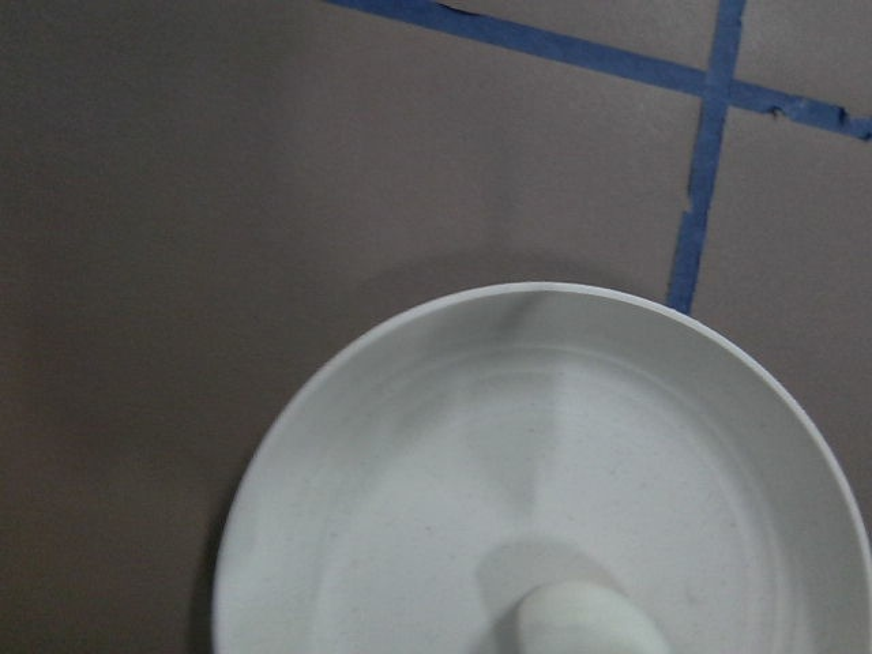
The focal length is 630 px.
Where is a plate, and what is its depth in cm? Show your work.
Pixel: (342, 451)
Opposite edges: (248, 468), (839, 468)
Span in the image = 839 - 248 = 591 px
Actual span ≈ 19.2 cm
Distance = focal length × actual span / span in the image = 630 × 19.2 / 591 = 20.5 cm
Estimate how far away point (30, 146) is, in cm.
21.6
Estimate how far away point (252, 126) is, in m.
0.22
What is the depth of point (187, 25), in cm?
22.2
